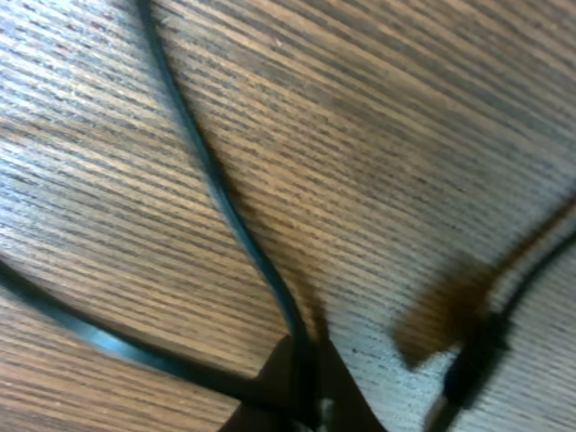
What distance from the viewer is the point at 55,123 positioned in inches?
2.89

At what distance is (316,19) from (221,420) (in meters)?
0.10

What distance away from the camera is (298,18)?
6.6cm

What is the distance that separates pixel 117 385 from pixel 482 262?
92mm

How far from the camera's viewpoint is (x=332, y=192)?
79 millimetres

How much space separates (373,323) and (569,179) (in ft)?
0.17

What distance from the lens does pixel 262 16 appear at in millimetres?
66

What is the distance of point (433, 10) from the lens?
0.07 meters

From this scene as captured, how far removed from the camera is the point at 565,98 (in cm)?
7.1

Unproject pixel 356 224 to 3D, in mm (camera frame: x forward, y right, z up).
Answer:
(83, 14, -2)

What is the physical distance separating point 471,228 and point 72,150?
0.08 metres

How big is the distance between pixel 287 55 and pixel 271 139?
0.049 ft

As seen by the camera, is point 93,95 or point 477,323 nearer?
point 93,95

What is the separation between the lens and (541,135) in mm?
74

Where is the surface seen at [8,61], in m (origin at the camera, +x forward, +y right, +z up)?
(0.069, -0.046, 0.025)

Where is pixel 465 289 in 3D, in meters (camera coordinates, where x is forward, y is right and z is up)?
(0.090, 0.040, -0.017)

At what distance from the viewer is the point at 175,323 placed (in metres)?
0.09

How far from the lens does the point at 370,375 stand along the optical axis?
0.10m

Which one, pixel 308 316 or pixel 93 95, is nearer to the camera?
pixel 93 95

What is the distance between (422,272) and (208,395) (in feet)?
0.20
